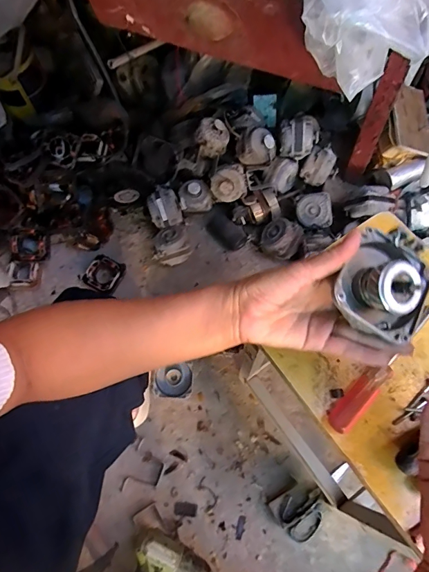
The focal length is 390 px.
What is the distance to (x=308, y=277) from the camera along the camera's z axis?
32.8 centimetres

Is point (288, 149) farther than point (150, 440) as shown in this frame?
Yes

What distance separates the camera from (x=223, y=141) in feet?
3.065

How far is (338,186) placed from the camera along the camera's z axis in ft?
3.125

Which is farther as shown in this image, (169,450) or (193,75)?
(193,75)

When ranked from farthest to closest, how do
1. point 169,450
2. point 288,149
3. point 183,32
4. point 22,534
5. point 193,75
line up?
point 193,75, point 288,149, point 169,450, point 183,32, point 22,534

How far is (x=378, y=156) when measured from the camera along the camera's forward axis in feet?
2.950

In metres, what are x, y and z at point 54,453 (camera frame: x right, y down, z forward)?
(-0.161, 0.168, 0.395)

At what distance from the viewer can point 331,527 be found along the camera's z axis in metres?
0.747

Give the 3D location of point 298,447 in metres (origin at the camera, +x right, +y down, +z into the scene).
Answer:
(0.158, 0.302, 0.739)

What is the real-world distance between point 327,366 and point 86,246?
27.57 inches

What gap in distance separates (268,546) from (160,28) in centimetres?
85.6

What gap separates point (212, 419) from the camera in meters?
0.832

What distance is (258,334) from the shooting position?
13.80 inches

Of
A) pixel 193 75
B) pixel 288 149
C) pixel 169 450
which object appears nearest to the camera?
pixel 169 450

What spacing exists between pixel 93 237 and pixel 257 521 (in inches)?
27.69

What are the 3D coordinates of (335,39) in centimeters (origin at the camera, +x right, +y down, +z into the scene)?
(9.6, -19.5, 31.1)

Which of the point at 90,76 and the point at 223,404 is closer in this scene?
the point at 223,404

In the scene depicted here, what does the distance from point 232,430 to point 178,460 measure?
0.414ft

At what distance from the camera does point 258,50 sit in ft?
1.396

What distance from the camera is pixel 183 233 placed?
911 millimetres

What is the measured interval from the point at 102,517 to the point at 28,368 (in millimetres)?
575

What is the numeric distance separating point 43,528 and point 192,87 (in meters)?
1.014
